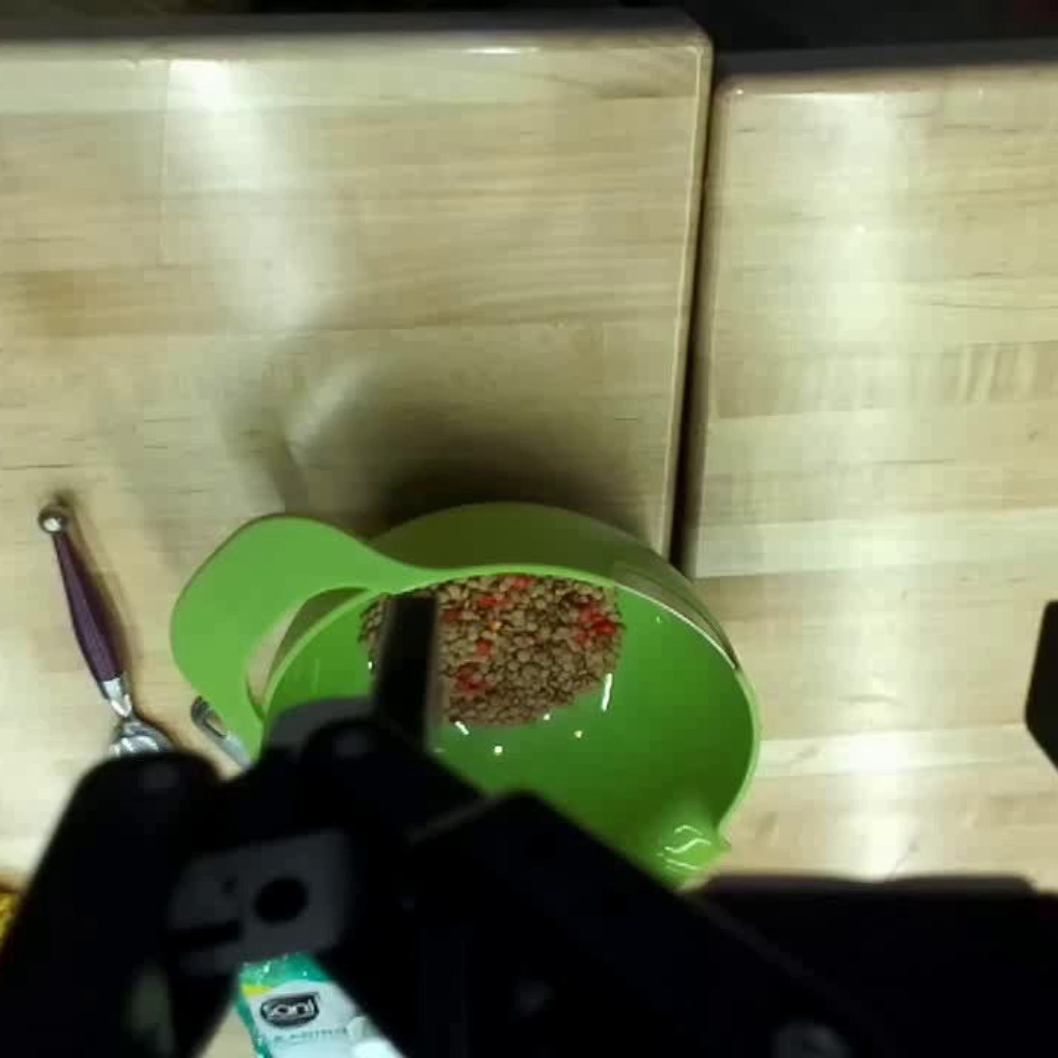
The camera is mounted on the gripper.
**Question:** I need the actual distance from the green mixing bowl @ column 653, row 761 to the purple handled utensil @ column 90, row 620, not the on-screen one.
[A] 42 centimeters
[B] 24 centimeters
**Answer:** [B] 24 centimeters

